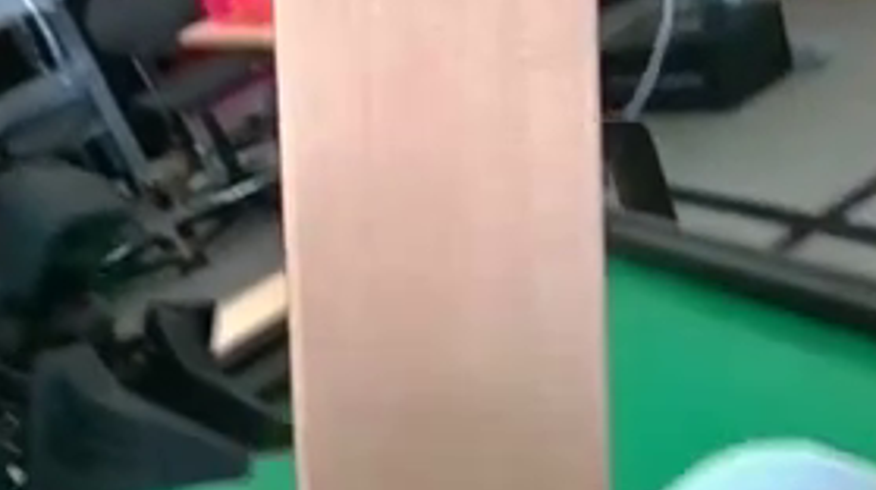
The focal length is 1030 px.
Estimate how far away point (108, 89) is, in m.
3.59
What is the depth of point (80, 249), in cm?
39.5
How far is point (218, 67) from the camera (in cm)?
341.1
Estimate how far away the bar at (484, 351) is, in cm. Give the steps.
Real size ≈ 2.8 cm
Endpoints: (292, 357), (603, 348)
Size in the image = √((603 - 292)² + (357 - 348)²) = 311 px
Distance from the camera = focal length · real size / size in the image = 1030 · 2.8 / 311 = 9.3 cm
